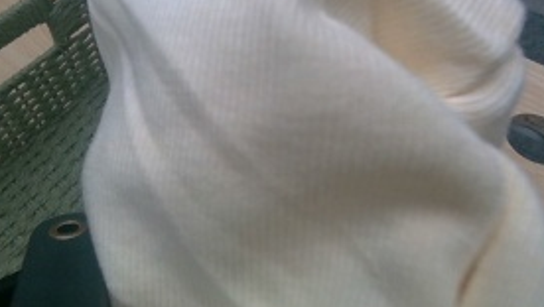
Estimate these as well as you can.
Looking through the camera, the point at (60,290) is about 0.062 metres away.
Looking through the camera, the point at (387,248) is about 0.065 metres away.
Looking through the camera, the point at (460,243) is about 0.066 metres away.
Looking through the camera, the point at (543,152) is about 0.372 metres away.
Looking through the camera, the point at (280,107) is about 0.058 metres away.
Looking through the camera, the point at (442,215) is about 0.065 metres away.
